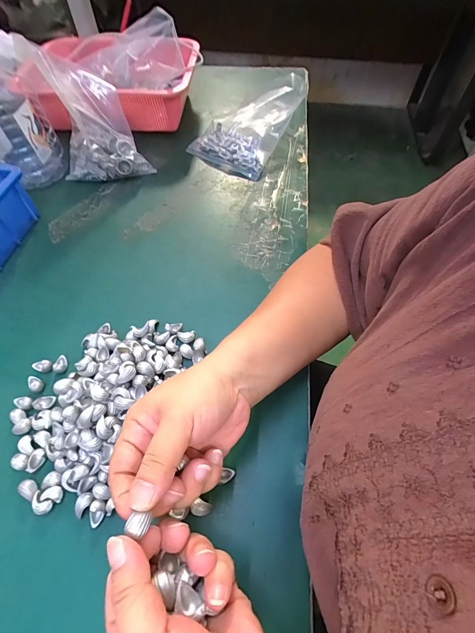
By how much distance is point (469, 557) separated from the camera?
13.6cm

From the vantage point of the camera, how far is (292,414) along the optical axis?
0.995ft

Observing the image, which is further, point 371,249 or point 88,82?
point 88,82

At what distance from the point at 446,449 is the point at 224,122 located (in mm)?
581

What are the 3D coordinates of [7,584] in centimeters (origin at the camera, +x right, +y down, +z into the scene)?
(-17.8, 20.7, 24.8)

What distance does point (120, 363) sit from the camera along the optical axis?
310mm

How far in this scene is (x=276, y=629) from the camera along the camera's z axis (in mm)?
231

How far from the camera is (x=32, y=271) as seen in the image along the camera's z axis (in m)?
0.415

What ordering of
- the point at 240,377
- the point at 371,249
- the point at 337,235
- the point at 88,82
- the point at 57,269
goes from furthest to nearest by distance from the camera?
1. the point at 88,82
2. the point at 57,269
3. the point at 337,235
4. the point at 371,249
5. the point at 240,377

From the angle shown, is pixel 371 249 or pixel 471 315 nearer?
pixel 471 315

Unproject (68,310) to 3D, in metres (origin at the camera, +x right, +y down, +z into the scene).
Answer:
(-0.203, -0.008, 0.385)

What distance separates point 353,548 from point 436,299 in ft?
0.478

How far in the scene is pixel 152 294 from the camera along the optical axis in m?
0.399

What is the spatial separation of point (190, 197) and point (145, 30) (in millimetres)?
276

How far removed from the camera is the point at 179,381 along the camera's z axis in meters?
0.222

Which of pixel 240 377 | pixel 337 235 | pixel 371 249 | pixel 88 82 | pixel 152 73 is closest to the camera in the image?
pixel 240 377

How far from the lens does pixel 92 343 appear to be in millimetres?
347

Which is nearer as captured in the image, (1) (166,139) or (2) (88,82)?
(2) (88,82)

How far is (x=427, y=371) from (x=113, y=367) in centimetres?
26.2

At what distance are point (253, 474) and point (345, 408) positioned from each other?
0.122 meters

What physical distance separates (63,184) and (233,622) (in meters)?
0.571

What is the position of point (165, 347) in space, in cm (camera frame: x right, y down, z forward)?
(-7.7, 3.3, 34.2)

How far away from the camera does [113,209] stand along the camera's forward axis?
0.475 m
